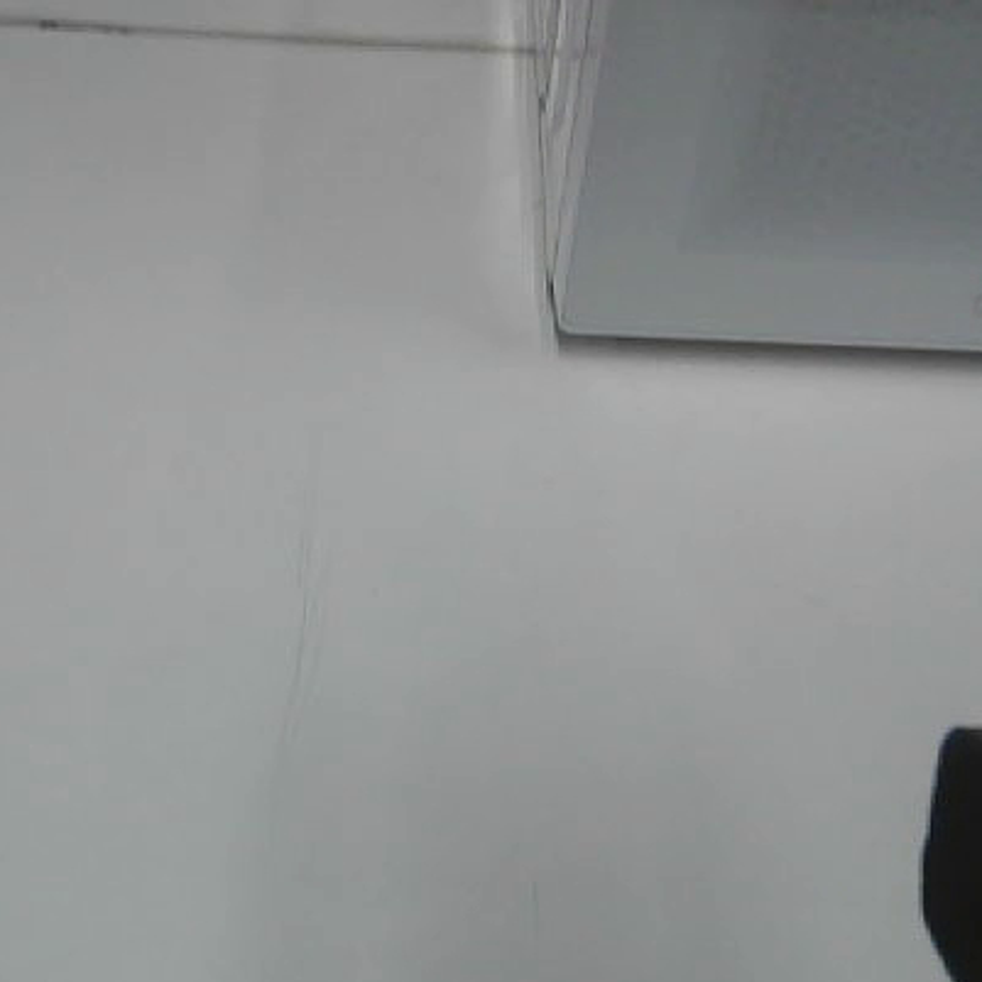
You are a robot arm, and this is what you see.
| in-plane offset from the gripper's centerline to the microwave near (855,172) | 6.2 inches to the right and 1.4 inches up. |
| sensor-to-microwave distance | 18.3 inches. |
